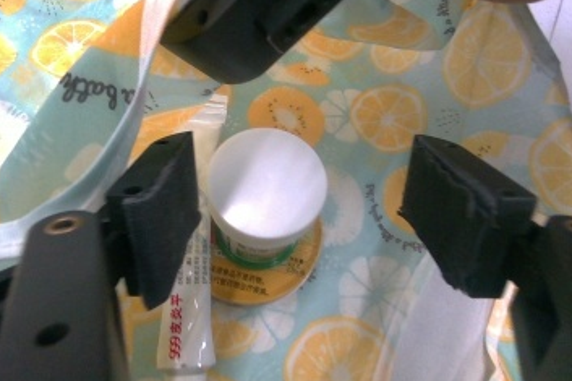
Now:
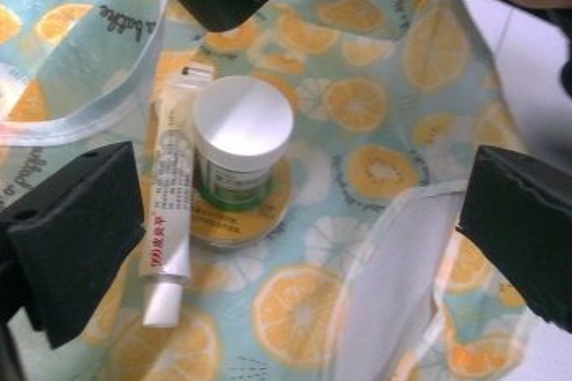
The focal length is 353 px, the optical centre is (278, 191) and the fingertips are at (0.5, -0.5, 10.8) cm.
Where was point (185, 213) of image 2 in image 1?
[204, 287]
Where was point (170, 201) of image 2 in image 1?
[187, 275]
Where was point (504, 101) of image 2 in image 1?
out of view
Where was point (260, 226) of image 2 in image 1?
[288, 283]
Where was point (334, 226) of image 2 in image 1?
[370, 268]
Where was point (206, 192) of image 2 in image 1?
[227, 250]
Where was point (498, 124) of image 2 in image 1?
[565, 146]
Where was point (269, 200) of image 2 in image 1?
[298, 252]
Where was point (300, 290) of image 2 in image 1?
[335, 348]
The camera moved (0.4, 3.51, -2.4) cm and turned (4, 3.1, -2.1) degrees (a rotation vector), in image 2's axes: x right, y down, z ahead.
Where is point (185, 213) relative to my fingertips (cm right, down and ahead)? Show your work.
In image 1: (204, 287)
Lens distortion: small
Corrected for the turn = (204, 287) rotated by (-4, -3.1, 2.1) degrees = (178, 312)
Shift in y = 312 - 213 = 99 px
Pixels from centre = 312 - 191 = 121 px
Depth = (focal length * move down - pixels from centre * move ahead) / shift = (353 * 3.51 - 121 * (-2.4)) / 99 = (1239.03 - (-290.4)) / 99 = 1529.43 / 99 = 15.4 cm
Right of the camera = (x - centre x) * depth / focal length = (185 - 278) * 15.4 / 353 = -4.1 cm
Down from the camera = (y - centre y) * depth / focal length = (213 - 191) * 15.4 / 353 = 1.0 cm
From the fingertips = (right, down, depth) - fingertips = (-4.1, 1.0, 15.4) - (0.5, -0.5, 10.8) = (-4.6, 1.5, 4.6) cm
If I closed now, would that point be between the fingertips? no
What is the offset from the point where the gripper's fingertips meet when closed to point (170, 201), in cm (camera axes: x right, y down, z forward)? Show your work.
In image 1: (187, 275)
Lens distortion: small
Corrected for the turn = (187, 275) rotated by (-4, -3.1, 2.1) degrees = (161, 299)
Shift in y = 299 - 201 = 98 px
Pixels from centre = 299 - 191 = 108 px
Depth = (focal length * move down - pixels from centre * move ahead) / shift = (353 * 3.51 - 108 * (-2.4)) / 98 = (1239.03 - (-259.2)) / 98 = 1498.23 / 98 = 15.3 cm
Right of the camera = (x - centre x) * depth / focal length = (170 - 278) * 15.3 / 353 = -4.7 cm
Down from the camera = (y - centre y) * depth / focal length = (201 - 191) * 15.3 / 353 = 0.4 cm
From the fingertips = (right, down, depth) - fingertips = (-4.7, 0.4, 15.3) - (0.5, -0.5, 10.8) = (-5.2, 0.9, 4.5) cm
If I closed now, would that point be between the fingertips? no
